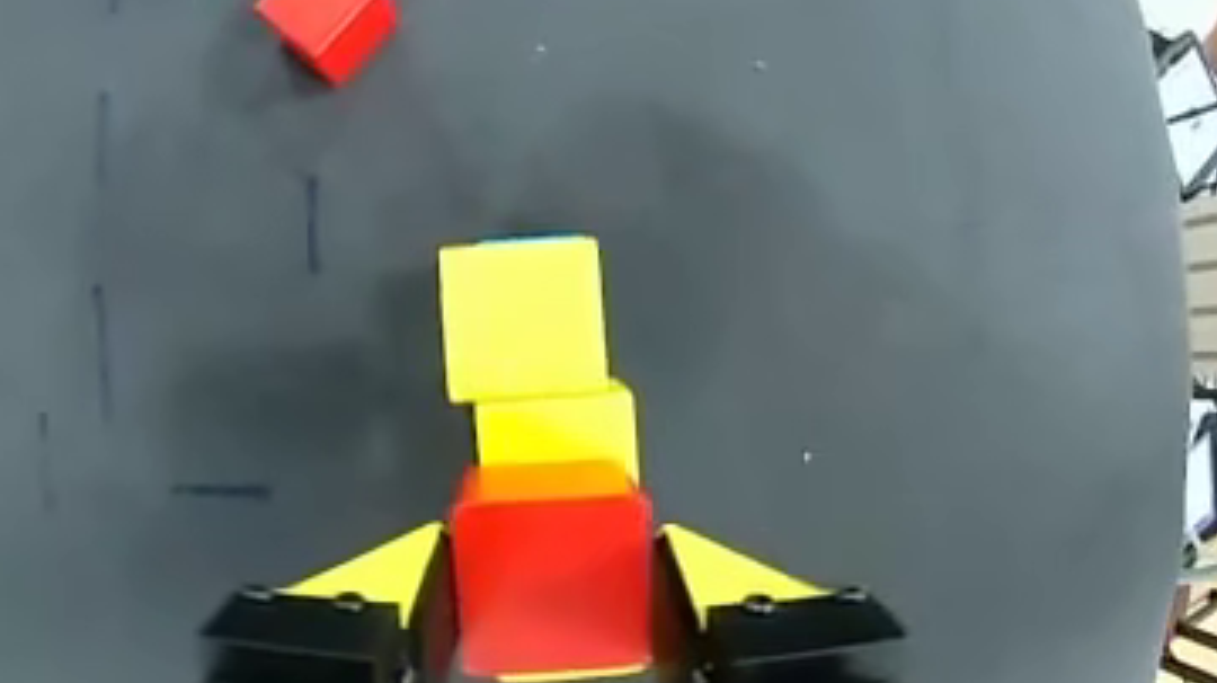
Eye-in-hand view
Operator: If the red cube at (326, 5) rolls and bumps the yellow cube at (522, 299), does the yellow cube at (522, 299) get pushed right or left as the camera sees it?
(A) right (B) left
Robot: A
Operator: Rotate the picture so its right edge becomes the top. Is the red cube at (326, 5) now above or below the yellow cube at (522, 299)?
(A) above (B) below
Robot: B
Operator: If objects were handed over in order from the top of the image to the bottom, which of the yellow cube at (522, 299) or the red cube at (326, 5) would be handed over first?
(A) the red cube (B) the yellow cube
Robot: A
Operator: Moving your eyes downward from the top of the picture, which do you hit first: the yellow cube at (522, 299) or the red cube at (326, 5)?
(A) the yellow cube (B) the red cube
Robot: B
